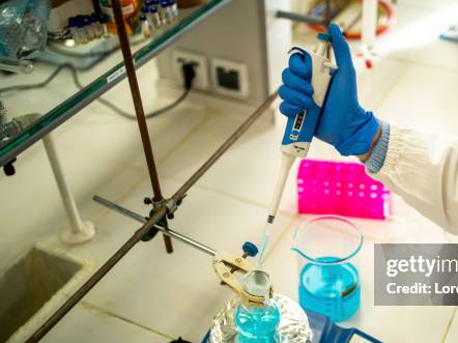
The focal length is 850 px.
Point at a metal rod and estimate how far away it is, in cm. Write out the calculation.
Pixel: (155, 226)
Edges: (92, 196), (215, 253)
Size in the image = √((215 - 92)² + (253 - 196)²) = 136 px
Actual size ≈ 18.9 cm
Distance = focal length × actual size / size in the image = 850 × 18.9 / 136 = 118.1 cm
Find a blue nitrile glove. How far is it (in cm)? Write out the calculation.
Pixel: (337, 104)
Edges: (297, 55), (364, 153)
Size in the image = √((364 - 297)² + (153 - 55)²) = 119 px
Actual size ≈ 15.9 cm
Distance = focal length × actual size / size in the image = 850 × 15.9 / 119 = 113.6 cm
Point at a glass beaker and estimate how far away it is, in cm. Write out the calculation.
Pixel: (328, 265)
Edges: (324, 216), (334, 320)
Size in the image = √((334 - 324)² + (320 - 216)²) = 104 px
Actual size ≈ 15.3 cm
Distance = focal length × actual size / size in the image = 850 × 15.3 / 104 = 125.0 cm
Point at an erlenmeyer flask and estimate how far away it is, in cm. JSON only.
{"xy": [258, 317], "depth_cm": 111.1}
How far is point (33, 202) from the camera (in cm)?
139.6
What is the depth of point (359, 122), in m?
1.151
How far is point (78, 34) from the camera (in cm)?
113.6
